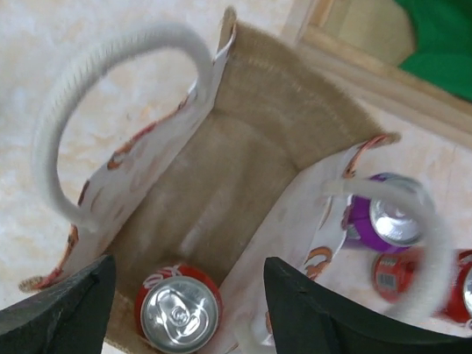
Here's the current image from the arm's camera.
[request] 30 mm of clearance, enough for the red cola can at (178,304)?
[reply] nope
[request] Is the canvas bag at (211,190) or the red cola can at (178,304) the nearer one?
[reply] red cola can
